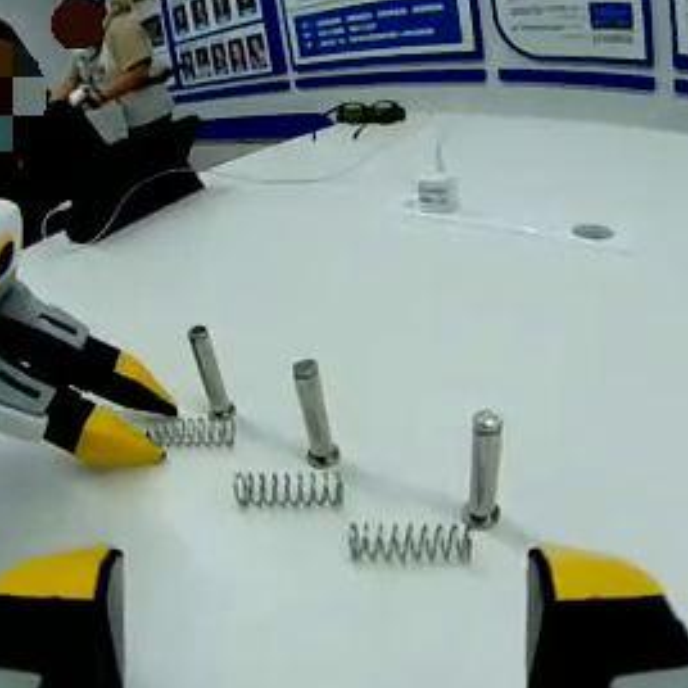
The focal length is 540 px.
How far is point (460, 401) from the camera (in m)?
0.29
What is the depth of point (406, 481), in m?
0.25
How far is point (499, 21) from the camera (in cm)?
201.8
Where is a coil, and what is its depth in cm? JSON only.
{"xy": [191, 430], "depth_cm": 30.3}
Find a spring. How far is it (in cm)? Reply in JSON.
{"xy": [270, 489], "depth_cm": 25.3}
